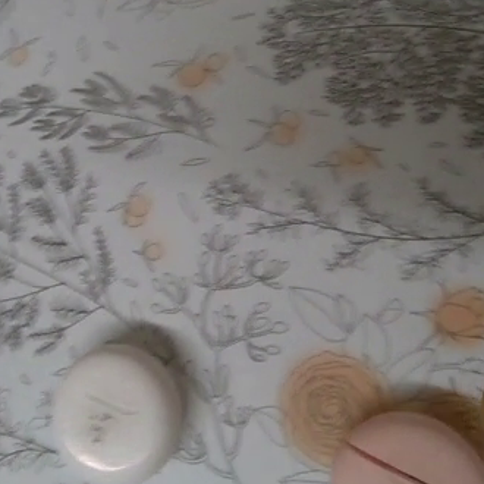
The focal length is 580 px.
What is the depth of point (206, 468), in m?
0.21
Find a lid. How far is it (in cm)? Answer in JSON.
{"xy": [118, 399], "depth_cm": 20.8}
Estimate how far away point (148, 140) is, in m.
0.24
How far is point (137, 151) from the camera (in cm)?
24.6
